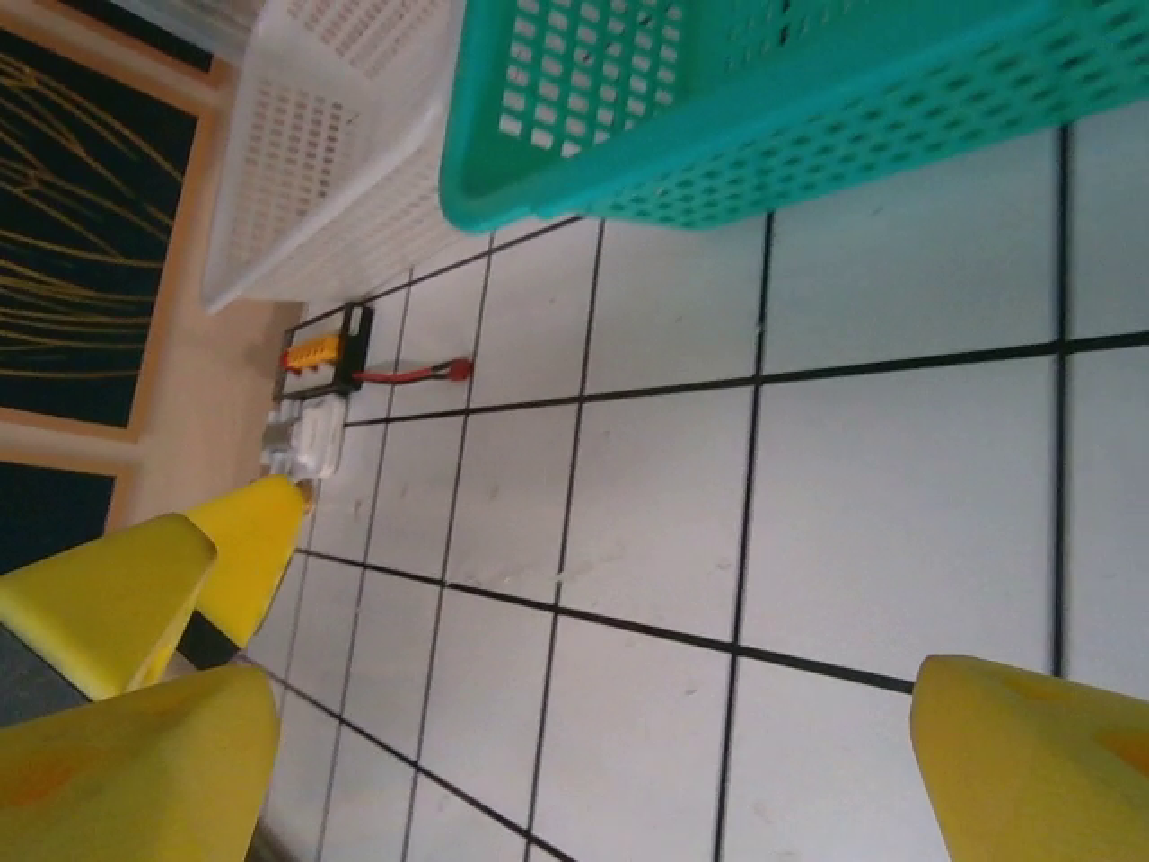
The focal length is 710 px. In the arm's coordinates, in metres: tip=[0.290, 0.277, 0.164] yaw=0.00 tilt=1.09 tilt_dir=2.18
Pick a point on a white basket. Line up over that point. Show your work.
White basket: at (329, 211)
Spot straight below the gripper: (1019, 690)
Error right in the image ≈ -0.224 m
Error up in the image ≈ 0.231 m
Image right, in the arm's axes = (cos(yaw), sin(yaw)) = (cos(0.00), sin(0.00)) = (1.000, 0.000)
Image up, in the arm's axes = (-sin(yaw), cos(yaw)) = (0.000, 1.000)
Move = error right × image right + error up × image up = -0.224 × (1.000, 0.000) + 0.231 × (0.000, 1.000) = (-0.224, 0.231) m
Goal = tip + move = (0.290, 0.277) + (-0.224, 0.231) = (0.066, 0.508) m
Length of the move = √((-0.224)² + 0.231²) = 0.322 m
Already lined up (within 0.02 m)? 0.322 ≥ 0.02, so no
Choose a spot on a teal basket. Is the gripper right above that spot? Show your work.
Teal basket: at (552, 121)
Spot straight below the gripper: (1019, 690)
Error right in the image ≈ -0.097 m
Error up in the image ≈ 0.218 m
Image right, in the arm's axes = (cos(yaw), sin(yaw)) = (cos(0.00), sin(0.00)) = (1.000, 0.000)
Image up, in the arm's axes = (-sin(yaw), cos(yaw)) = (0.000, 1.000)
Move = error right × image right + error up × image up = -0.097 × (1.000, 0.000) + 0.218 × (0.000, 1.000) = (-0.097, 0.218) m
Goal = tip + move = (0.290, 0.277) + (-0.097, 0.218) = (0.193, 0.495) m
Length of the move = √((-0.097)² + 0.218²) = 0.239 m
Lined up (within 0.02 m)? 0.239 ≥ 0.02, so no
